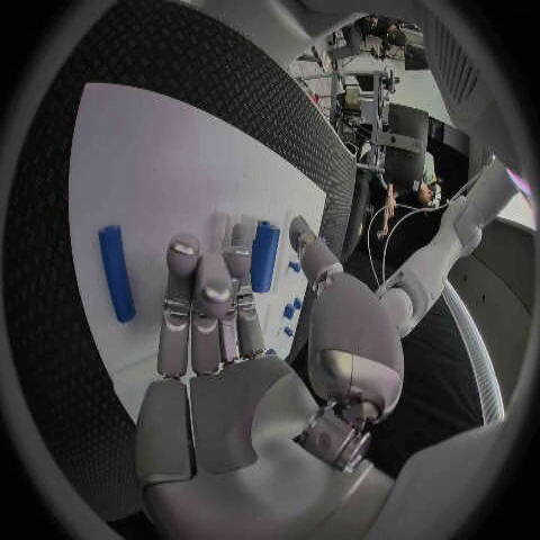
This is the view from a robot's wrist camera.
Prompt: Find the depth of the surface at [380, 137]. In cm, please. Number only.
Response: 73.1

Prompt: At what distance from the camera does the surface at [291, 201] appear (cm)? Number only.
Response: 21.4

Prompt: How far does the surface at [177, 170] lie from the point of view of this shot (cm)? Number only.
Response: 9.0

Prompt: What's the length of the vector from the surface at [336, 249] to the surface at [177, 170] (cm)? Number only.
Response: 56.7

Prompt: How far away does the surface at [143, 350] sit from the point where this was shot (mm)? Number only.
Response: 100

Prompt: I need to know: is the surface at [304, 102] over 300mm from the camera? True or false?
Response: false

